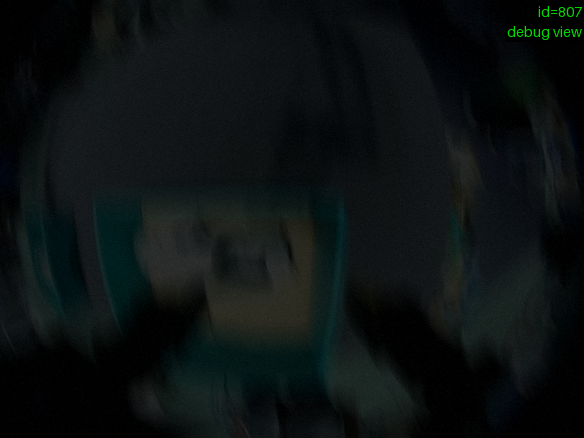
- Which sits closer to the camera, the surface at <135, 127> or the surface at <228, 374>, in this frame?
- The surface at <228, 374>.
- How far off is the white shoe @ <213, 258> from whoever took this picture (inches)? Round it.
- Roughly 9 inches.
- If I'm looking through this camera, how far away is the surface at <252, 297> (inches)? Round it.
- Roughly 14 inches.
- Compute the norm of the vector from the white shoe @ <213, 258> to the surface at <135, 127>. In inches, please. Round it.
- Roughly 15 inches.
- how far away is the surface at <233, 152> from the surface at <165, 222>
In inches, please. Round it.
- Roughly 8 inches.
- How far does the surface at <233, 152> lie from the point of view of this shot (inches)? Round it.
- Roughly 13 inches.
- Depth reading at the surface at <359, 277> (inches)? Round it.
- Roughly 14 inches.
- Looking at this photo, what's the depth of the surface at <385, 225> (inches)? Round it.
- Roughly 14 inches.
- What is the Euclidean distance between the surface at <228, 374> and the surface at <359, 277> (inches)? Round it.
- Roughly 12 inches.
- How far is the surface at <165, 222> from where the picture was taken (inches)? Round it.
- Roughly 13 inches.
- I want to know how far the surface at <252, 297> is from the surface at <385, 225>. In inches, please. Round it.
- Roughly 12 inches.
